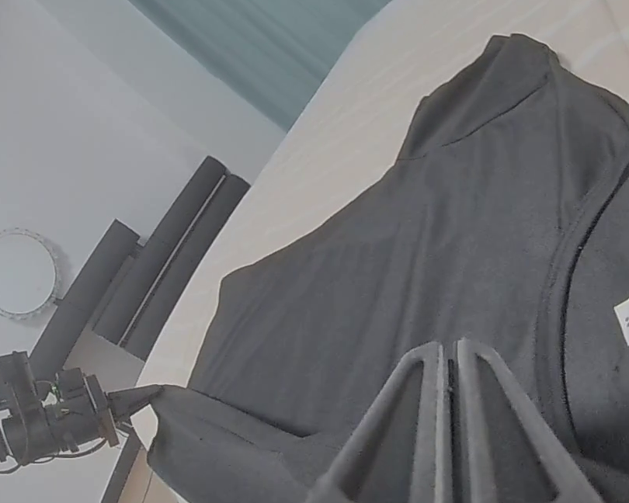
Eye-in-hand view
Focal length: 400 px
Does the camera see the spot at (x=275, y=41) from a shorter distance than the spot at (x=418, y=197)?
=> Nope.
Depth check: is the spot at (x=135, y=263) in front of the spot at (x=542, y=365) from the camera's point of view?
=> Nope.
need distance the spot at (x=135, y=263) to the spot at (x=138, y=46)
=> 1.29 m.
